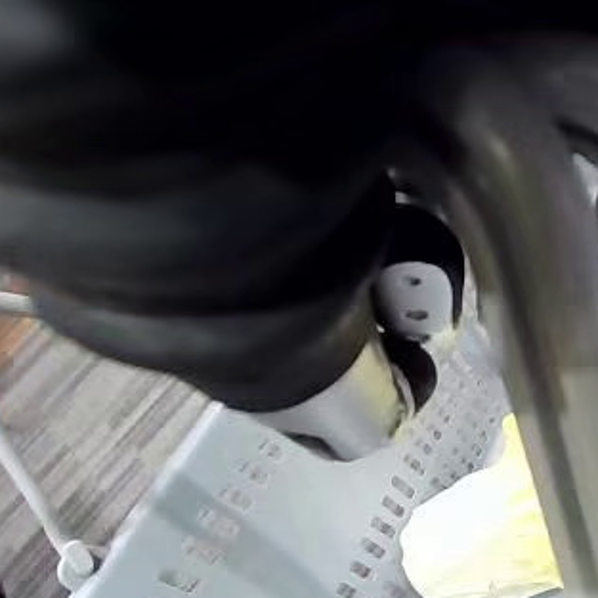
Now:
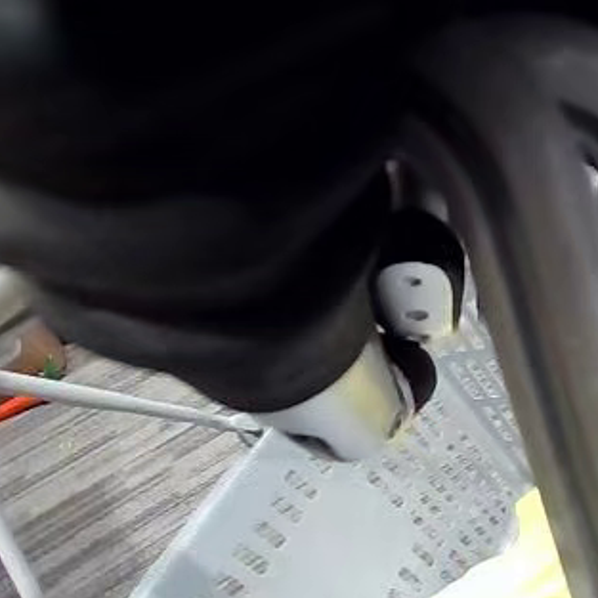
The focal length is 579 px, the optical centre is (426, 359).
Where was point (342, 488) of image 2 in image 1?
hidden
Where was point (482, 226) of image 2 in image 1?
on the gripper
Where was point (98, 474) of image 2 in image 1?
[70, 489]
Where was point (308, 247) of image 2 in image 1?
on the gripper
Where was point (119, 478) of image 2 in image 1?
[93, 485]
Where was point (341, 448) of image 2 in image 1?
on the gripper
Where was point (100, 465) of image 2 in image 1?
[68, 480]
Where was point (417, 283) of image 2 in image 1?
on the gripper
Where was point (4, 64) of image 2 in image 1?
on the gripper
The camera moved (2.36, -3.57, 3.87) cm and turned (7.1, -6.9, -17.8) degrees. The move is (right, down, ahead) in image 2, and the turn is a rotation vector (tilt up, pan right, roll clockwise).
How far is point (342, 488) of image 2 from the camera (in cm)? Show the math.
In image 1: hidden, so can't triangulate
Depth ≈ 32.4 cm
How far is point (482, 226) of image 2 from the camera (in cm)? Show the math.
In image 1: it moves with the camera, so can't triangulate
Depth ≈ 6.5 cm
